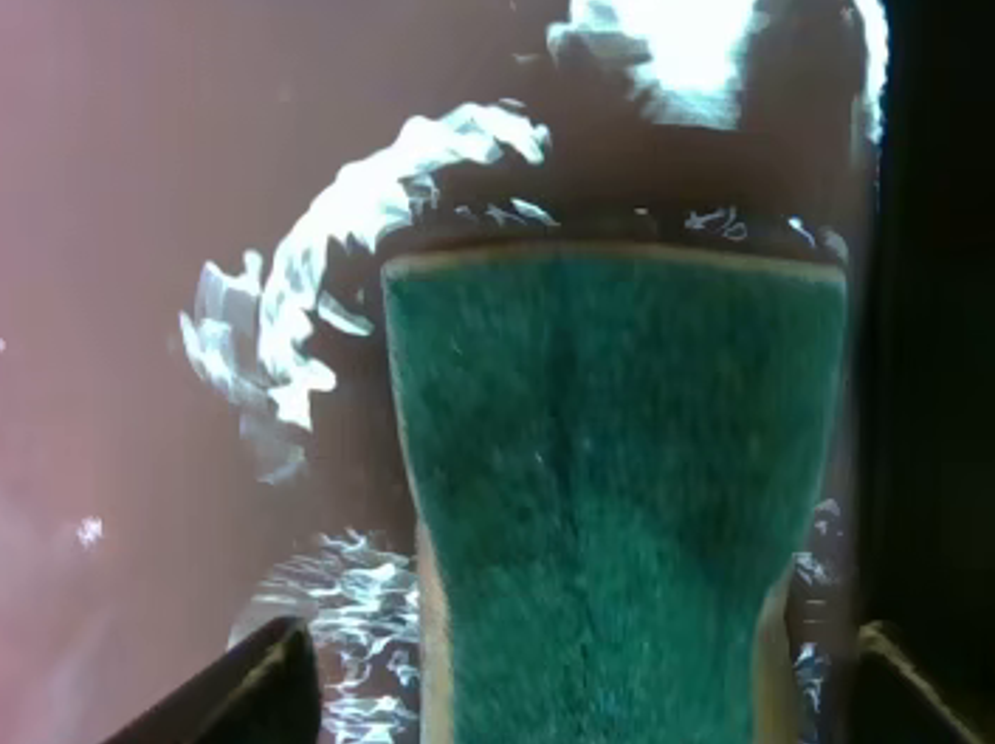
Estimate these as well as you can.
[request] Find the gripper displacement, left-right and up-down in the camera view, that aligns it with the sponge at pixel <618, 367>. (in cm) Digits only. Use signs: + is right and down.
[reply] [0.4, -2.7]
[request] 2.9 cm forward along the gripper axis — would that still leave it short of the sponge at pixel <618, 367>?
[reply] nope
